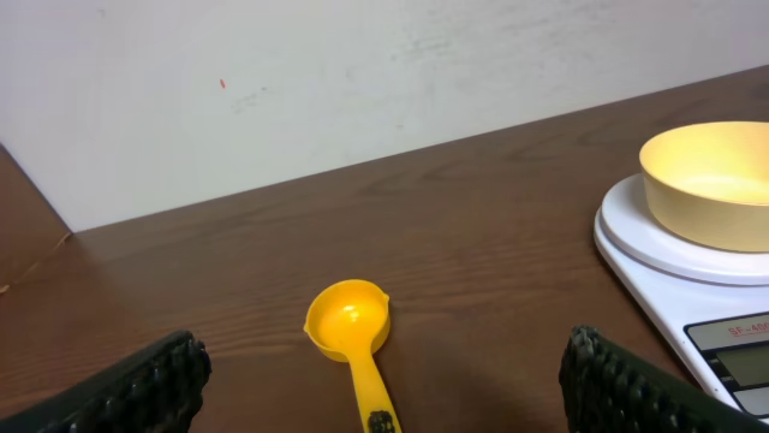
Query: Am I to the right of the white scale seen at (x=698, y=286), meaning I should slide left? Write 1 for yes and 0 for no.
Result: 0
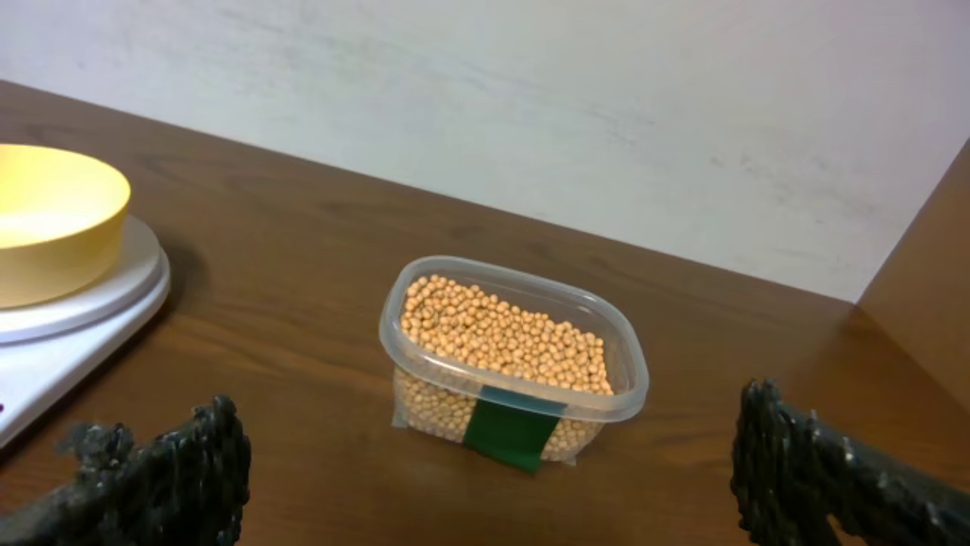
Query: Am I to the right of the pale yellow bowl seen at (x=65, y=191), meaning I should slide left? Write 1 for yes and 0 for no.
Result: 1
